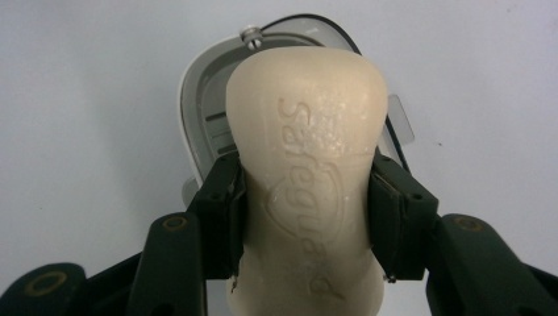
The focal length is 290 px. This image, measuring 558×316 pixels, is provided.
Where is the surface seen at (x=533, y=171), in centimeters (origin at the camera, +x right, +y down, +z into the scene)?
(16.1, 0.9, 17.9)

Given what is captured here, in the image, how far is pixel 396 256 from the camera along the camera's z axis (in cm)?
6.9

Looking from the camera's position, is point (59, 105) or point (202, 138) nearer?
point (202, 138)

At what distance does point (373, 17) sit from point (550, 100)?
12.6 centimetres

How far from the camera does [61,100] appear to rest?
173 mm

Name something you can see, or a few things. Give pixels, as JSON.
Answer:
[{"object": "cream soap bar", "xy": [308, 165]}, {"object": "thin black cable", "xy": [355, 46]}]

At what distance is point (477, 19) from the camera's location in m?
0.18

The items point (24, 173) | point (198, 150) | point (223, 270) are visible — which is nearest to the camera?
point (223, 270)

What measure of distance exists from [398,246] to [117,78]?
0.18 meters

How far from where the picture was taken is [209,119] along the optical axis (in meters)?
0.12

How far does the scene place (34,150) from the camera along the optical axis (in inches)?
6.73

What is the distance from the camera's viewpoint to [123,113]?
174mm

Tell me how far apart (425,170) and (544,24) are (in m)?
0.13

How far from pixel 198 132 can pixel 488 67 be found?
18.7 cm

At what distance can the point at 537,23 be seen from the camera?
186 mm

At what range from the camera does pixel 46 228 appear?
0.17 m

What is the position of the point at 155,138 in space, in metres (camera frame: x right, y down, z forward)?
(-0.074, -0.011, 0.173)

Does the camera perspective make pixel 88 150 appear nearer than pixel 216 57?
No
